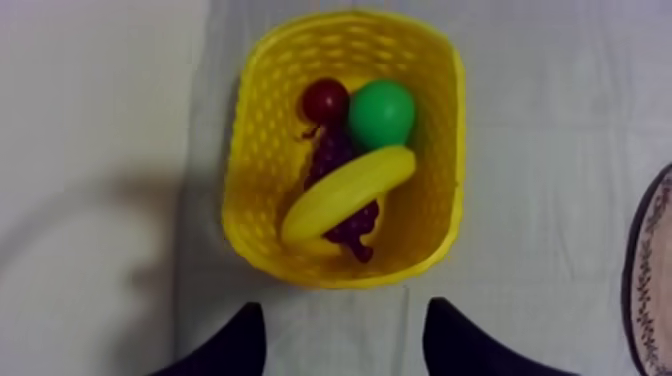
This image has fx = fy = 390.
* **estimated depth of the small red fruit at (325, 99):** 0.35 m
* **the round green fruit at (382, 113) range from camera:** 0.33 m
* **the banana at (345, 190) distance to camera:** 0.31 m
